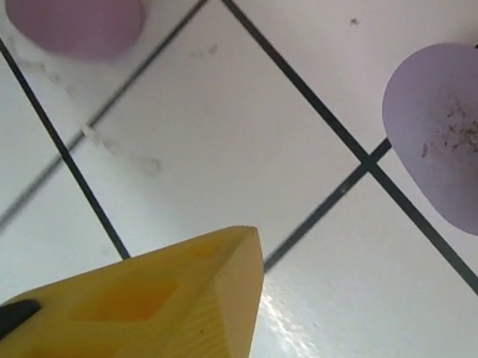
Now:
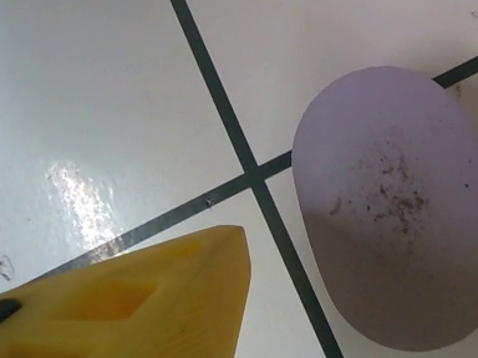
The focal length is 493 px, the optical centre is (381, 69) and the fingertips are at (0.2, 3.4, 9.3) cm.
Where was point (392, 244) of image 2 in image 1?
[469, 162]
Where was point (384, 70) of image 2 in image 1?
[427, 49]
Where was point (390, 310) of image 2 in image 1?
out of view
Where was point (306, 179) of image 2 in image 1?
[399, 141]
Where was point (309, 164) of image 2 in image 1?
[397, 130]
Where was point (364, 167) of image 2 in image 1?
[433, 117]
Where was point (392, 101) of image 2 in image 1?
[439, 66]
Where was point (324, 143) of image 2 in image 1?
[403, 111]
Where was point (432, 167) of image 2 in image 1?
out of view
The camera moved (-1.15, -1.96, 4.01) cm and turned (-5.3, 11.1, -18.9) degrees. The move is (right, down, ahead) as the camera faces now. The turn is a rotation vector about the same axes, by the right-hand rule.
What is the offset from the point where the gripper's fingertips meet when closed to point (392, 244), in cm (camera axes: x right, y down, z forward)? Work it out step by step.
Same point in image 1: (469, 162)
Lens distortion: small
Corrected for the turn = (469, 162) rotated by (5.3, -11.1, 18.9) degrees = (347, 123)
Parallax in y = 123 − 244 = -121 px
Pixels from centre = 123 − 69 = 54 px
Depth = (focal length × move down − pixels from centre × move ahead) / parallax = (493 × (-1.96) − 54 × 4.01) / (-121) = (-966.28 − 216.54) / (-121) = -1182.82 / (-121) = 9.8 cm
Right of the camera = (x − centre x) × depth / focal length = (392 − 381) × 9.8 / 493 = 0.2 cm
Down from the camera = (y − centre y) × depth / focal length = (244 − 69) × 9.8 / 493 = 3.5 cm
Offset = (right, down, depth) − fingertips = (0.2, 3.5, 9.8) − (0.2, 3.4, 9.3) = (0.0, 0.1, 0.5) cm
Between the fingers? yes
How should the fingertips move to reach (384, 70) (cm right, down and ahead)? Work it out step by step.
Same point in image 1: (427, 49)
Lens distortion: small
Corrected for the turn = (427, 49) rotated by (5.3, -11.1, 18.9) degrees = (344, 4)
Parallax in y = 4 − 70 = -66 px
Pixels from centre = 4 − 69 = -65 px
Depth = (focal length × move down − pixels from centre × move ahead) / parallax = (493 × (-1.96) − (-65) × 4.01) / (-66) = (-966.28 − (-260.65)) / (-66) = -705.63 / (-66) = 10.7 cm
Right of the camera = (x − centre x) × depth / focal length = (384 − 381) × 10.7 / 493 = 0.1 cm
Down from the camera = (y − centre y) × depth / focal length = (70 − 69) × 10.7 / 493 = 0.0 cm
Offset = (right, down, depth) − fingertips = (0.1, 0.0, 10.7) − (0.2, 3.4, 9.3) = (-0.1, -3.4, 1.4) cm
Between the fingers? no
